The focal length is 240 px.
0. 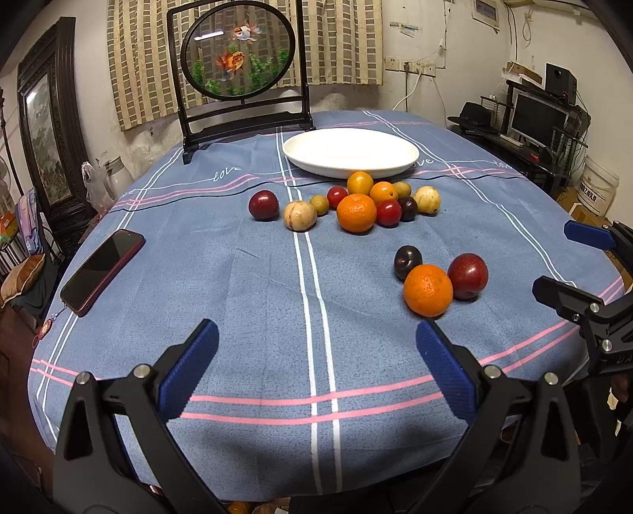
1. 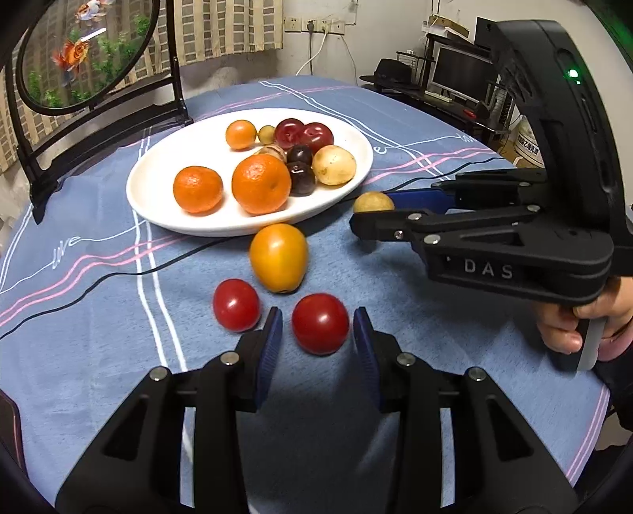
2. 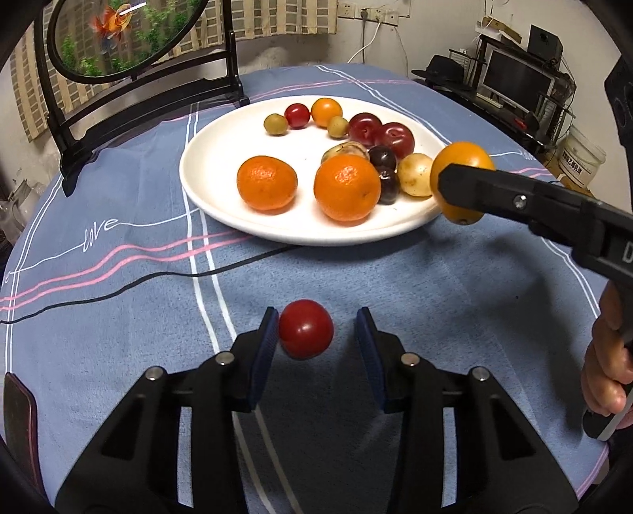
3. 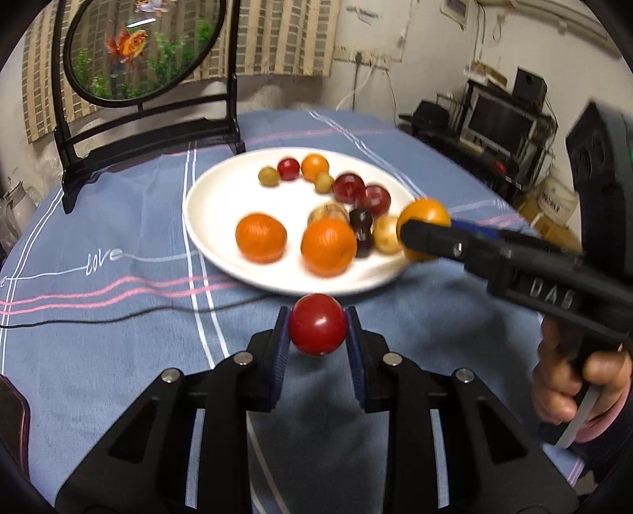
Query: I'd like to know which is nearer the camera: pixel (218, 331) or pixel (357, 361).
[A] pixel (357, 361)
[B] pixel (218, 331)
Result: [A]
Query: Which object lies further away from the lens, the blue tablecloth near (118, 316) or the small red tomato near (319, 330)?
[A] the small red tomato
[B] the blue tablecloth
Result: [B]
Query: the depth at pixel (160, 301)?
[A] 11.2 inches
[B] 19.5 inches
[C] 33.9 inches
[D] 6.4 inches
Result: [D]
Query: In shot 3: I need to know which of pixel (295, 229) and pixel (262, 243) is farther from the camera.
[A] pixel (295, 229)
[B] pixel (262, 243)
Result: [A]
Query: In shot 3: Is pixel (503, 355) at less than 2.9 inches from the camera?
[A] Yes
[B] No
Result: [B]
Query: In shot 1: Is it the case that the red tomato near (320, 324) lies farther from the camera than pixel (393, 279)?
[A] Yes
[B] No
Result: [B]
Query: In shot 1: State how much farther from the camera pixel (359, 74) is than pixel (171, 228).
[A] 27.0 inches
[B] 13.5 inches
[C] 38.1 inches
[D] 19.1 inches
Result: [C]
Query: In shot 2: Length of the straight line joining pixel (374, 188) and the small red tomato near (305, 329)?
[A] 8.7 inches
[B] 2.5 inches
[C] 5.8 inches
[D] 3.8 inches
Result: [D]
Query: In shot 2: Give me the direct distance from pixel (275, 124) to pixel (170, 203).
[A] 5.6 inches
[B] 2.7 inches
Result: [A]
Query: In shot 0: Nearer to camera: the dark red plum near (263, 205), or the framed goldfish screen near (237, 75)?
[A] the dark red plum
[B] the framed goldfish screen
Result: [A]
